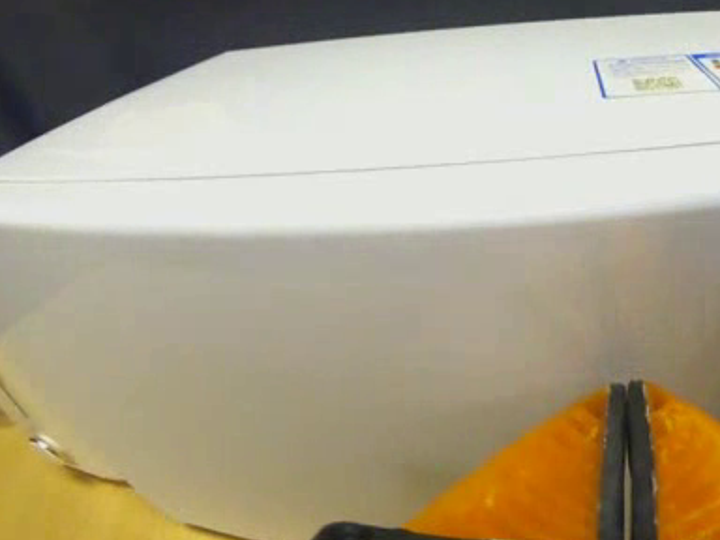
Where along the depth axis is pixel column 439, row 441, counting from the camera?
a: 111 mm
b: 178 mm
b
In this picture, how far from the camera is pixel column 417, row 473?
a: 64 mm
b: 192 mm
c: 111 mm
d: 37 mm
b
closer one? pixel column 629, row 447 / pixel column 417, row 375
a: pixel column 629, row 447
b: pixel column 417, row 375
a
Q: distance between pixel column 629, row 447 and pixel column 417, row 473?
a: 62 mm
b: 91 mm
b
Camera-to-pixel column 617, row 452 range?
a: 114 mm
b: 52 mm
a
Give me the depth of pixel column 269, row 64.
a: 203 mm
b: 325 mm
b
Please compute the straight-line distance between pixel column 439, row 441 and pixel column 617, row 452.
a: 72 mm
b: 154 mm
a
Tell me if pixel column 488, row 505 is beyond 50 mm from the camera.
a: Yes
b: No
a
